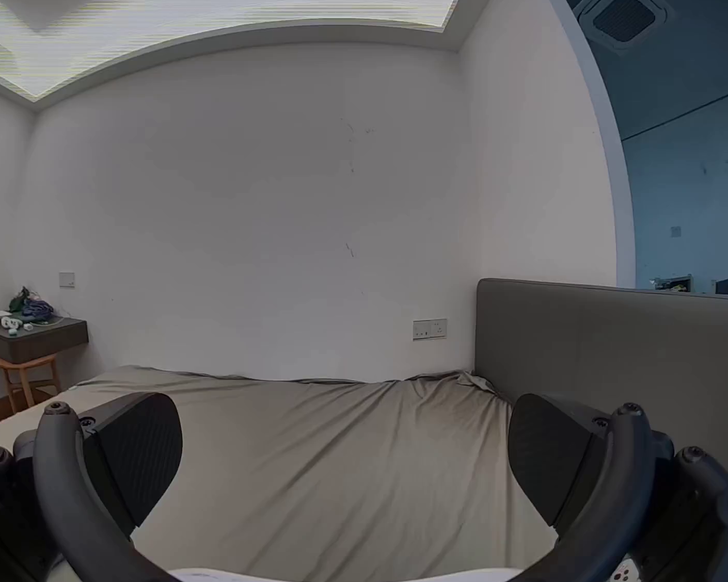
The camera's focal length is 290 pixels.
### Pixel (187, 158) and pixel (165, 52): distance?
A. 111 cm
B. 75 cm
B.

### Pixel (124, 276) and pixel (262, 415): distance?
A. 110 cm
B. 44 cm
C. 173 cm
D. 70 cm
A.

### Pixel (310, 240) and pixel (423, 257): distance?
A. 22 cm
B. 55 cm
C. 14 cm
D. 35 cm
B.

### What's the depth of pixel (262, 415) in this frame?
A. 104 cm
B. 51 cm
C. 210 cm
A.

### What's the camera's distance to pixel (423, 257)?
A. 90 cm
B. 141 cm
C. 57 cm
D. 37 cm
B.

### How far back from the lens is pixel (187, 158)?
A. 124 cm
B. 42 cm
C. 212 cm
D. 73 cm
A.

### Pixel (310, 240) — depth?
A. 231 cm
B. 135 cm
B.

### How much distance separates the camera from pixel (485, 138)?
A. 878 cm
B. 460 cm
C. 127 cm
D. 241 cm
C.

